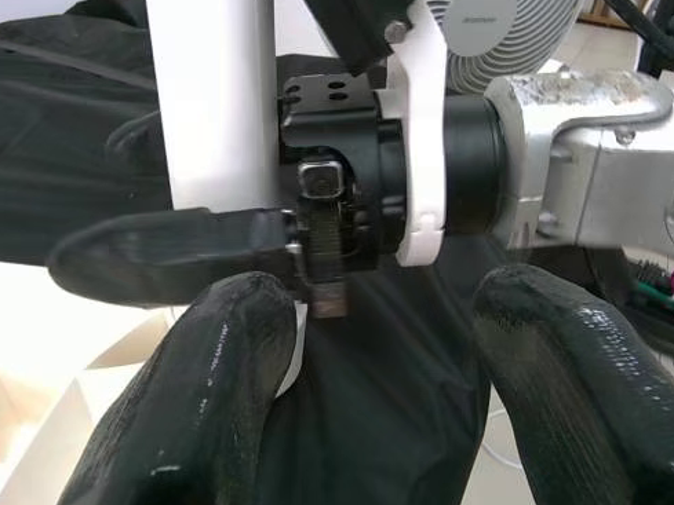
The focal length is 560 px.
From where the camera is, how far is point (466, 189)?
0.18m

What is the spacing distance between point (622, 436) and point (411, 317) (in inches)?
9.68

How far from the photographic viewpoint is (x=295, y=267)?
6.39 inches

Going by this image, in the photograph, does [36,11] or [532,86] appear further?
[36,11]

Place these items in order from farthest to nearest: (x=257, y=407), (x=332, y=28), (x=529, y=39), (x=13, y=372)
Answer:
(x=529, y=39)
(x=13, y=372)
(x=332, y=28)
(x=257, y=407)

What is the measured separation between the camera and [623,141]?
0.17 meters

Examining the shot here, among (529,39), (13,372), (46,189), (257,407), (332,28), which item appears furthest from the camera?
(529,39)

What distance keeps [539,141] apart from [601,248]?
0.186 ft

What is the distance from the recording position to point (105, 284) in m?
0.17

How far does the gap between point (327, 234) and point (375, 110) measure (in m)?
0.04

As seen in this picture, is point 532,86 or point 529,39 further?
point 529,39

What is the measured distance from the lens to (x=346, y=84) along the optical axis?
0.584 feet

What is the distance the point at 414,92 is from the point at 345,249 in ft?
0.17

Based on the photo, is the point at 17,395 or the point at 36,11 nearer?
the point at 17,395

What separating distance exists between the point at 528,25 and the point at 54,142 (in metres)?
0.43

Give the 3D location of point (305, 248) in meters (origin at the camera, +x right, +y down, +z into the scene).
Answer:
(-0.009, -0.001, 0.161)

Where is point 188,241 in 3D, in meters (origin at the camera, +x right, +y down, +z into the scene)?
(-0.043, -0.003, 0.162)

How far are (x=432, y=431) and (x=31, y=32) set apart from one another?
25.16 inches

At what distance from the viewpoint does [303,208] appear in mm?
161

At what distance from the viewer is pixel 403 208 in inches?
6.57

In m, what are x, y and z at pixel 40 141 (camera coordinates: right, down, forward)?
(-0.233, -0.088, 0.437)

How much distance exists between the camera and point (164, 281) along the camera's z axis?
16.3 centimetres

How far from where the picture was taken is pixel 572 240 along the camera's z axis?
18.8cm
